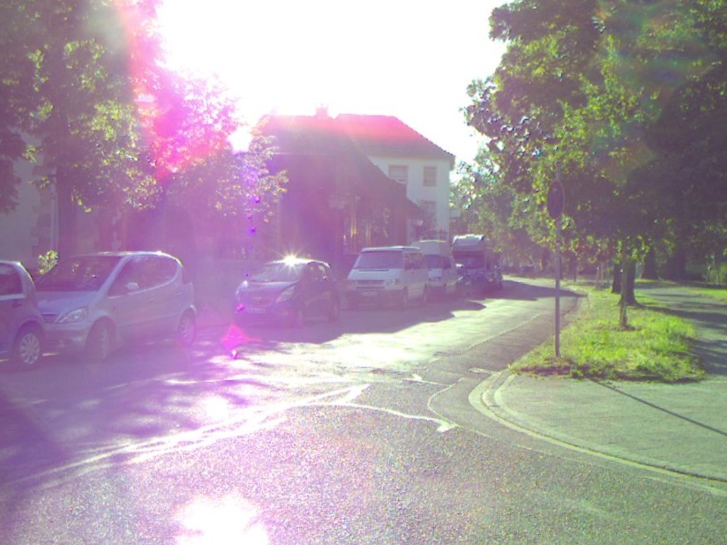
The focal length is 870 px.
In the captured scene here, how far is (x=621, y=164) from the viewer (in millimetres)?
20789

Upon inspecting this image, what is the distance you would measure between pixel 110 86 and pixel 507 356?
32.9 ft

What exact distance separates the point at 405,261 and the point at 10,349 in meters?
19.0

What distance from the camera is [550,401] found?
1042cm

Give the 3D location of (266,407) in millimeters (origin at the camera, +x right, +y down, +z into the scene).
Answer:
(-966, 1274, 8505)

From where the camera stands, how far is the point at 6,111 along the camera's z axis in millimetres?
18648

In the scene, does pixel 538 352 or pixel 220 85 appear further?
pixel 220 85

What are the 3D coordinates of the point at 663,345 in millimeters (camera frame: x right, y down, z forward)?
(4973, 1167, 15476)

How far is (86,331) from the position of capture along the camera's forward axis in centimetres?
1195

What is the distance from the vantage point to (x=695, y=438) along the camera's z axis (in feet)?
27.7

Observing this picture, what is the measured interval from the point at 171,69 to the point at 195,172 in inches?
230

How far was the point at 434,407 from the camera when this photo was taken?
9.46 m

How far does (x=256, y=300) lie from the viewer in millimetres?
19176

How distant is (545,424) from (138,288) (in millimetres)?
7012

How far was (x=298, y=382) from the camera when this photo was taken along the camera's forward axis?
409 inches

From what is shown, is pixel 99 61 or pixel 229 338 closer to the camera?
pixel 229 338

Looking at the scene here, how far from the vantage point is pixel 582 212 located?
66.3 ft

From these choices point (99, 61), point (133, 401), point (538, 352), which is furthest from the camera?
point (99, 61)

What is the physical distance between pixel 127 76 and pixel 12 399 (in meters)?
11.4

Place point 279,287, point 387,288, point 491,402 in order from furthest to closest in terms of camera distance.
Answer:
point 387,288
point 279,287
point 491,402

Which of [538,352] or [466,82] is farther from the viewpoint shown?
[466,82]

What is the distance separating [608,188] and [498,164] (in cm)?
2679

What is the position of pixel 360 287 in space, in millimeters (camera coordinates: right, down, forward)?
(-175, 442, 27164)
